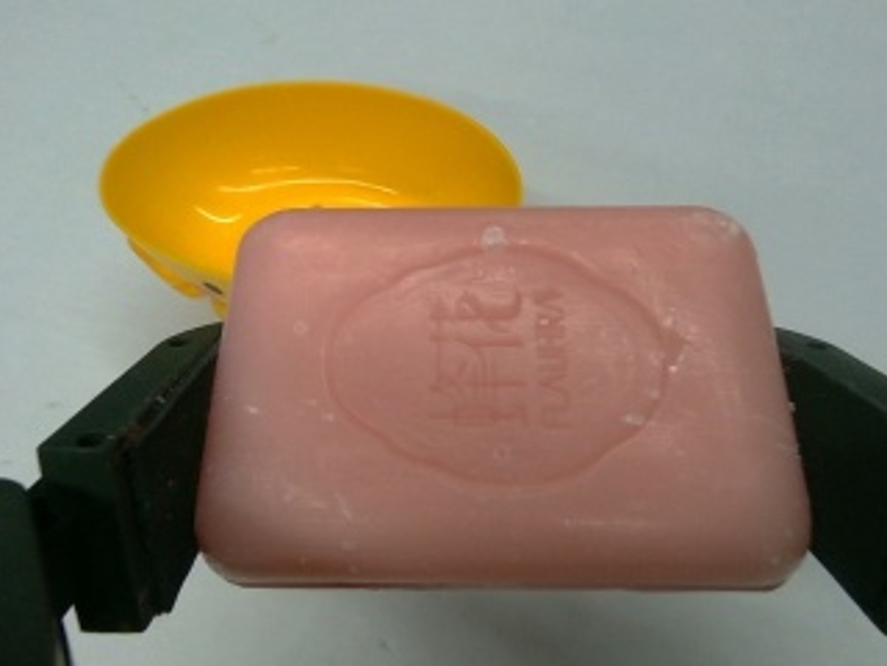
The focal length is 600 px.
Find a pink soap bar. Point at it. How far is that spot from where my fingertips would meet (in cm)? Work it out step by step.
Where the fingertips would meet: pixel (484, 367), depth ≈ 11.2 cm
Pink soap bar: pixel (500, 414), depth ≈ 7.5 cm
Ahead = object depth - fingertip depth = 7.5 - 11.2 = -3.7 cm
Right of the fingertips ≈ -0.1 cm
Down from the fingertips ≈ 0.4 cm
Distance = √(ahead² + right² + down²) = √((-3.7)² + (-0.1)² + 0.4²) = 3.7 cm
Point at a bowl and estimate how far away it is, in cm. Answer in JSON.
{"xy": [264, 148], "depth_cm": 19.8}
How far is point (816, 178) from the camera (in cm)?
21.2
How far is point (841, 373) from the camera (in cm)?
7.6
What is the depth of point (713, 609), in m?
0.149
